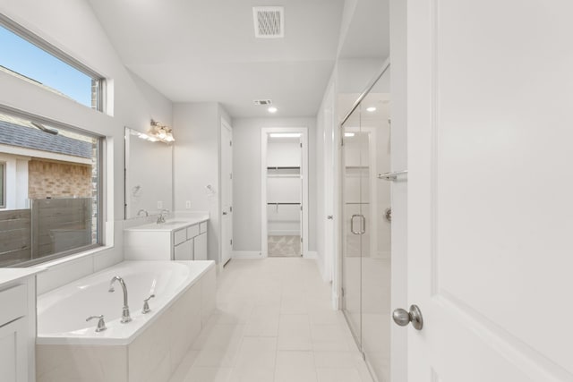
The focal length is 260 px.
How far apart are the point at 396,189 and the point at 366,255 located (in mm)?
706

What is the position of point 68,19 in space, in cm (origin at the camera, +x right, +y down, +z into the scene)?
(-177, -140, 212)

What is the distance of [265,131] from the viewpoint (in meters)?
4.73

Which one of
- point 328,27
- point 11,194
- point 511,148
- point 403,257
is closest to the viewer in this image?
point 511,148

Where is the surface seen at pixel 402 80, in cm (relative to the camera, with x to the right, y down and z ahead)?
(50, -48, 114)

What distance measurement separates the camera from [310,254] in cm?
470

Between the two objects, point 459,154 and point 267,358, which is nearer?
point 459,154

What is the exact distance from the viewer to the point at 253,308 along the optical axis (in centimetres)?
274

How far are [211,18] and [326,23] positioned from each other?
43.2 inches

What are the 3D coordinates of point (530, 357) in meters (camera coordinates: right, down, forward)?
(0.36, 0.25, 0.39)

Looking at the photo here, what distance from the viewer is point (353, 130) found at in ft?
6.73

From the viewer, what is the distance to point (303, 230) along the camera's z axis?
15.5 feet

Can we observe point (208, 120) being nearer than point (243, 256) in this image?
Yes

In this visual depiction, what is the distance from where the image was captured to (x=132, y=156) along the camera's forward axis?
9.89 ft

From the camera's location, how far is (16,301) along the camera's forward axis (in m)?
1.16

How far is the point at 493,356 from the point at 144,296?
8.77ft

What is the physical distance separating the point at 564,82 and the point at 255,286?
11.2 ft

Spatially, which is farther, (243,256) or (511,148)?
(243,256)

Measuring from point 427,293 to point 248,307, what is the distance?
2428mm

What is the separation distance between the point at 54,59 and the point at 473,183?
2952 millimetres

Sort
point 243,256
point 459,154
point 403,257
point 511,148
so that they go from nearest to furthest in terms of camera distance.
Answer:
point 511,148 < point 459,154 < point 403,257 < point 243,256

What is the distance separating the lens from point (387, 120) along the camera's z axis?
142 cm

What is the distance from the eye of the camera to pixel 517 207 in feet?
1.34
